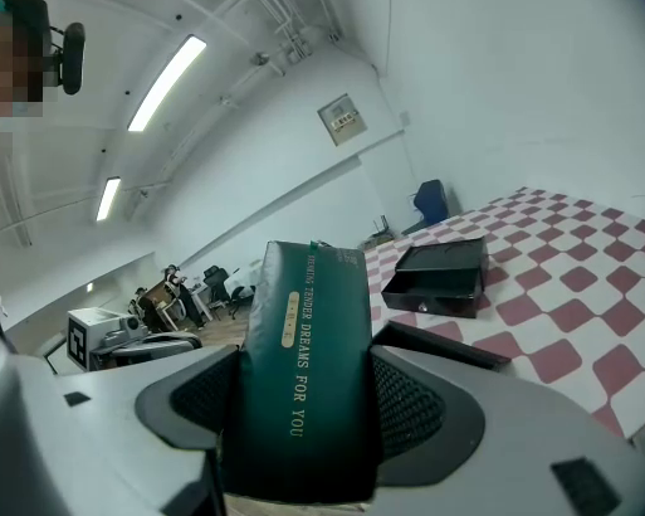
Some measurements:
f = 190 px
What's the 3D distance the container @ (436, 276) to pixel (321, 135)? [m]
approximately 2.44 metres
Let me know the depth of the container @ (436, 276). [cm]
approximately 47 centimetres
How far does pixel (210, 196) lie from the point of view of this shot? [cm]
approximately 290 centimetres
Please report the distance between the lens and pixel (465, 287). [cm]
approximately 42 centimetres
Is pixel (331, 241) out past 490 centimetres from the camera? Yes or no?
no
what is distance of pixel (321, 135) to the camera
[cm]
approximately 223 centimetres
